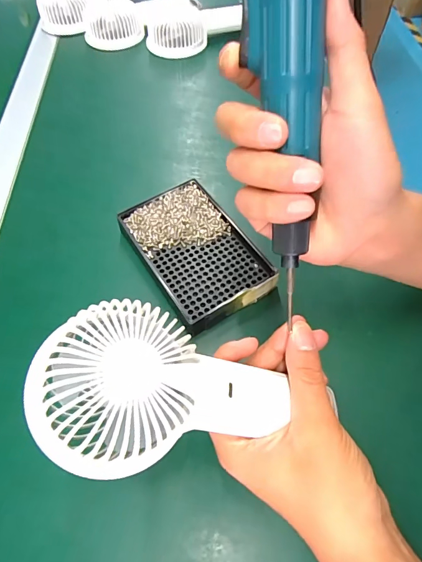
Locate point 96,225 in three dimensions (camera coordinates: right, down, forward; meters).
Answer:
(-0.117, -0.057, 0.370)

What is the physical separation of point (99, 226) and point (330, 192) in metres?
0.249

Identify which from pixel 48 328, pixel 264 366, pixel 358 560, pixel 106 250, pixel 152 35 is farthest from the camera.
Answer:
pixel 152 35

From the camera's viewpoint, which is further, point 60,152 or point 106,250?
point 60,152

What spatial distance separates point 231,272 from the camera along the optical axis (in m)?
0.318

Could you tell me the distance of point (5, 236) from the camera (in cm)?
35.4

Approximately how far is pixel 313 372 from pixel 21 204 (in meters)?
0.335

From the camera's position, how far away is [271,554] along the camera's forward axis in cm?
22.9

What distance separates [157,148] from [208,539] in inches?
14.75

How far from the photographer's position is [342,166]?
7.34 inches

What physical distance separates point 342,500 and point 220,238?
8.75 inches

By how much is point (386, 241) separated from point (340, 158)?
0.183 feet

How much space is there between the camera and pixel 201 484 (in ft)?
0.832

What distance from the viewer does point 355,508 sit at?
0.183 metres

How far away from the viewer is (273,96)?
0.596 feet

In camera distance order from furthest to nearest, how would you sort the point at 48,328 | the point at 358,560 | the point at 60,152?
1. the point at 60,152
2. the point at 48,328
3. the point at 358,560

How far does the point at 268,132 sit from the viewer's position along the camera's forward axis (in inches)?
7.07

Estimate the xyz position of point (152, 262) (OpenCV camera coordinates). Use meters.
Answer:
(-0.052, -0.018, 0.328)

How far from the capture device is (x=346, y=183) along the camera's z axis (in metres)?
0.189

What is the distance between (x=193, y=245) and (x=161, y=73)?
31.3cm

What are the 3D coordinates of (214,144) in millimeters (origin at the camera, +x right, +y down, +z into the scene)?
(4, -162, 424)

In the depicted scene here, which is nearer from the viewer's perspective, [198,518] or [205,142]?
[198,518]

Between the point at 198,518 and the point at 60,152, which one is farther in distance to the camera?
the point at 60,152
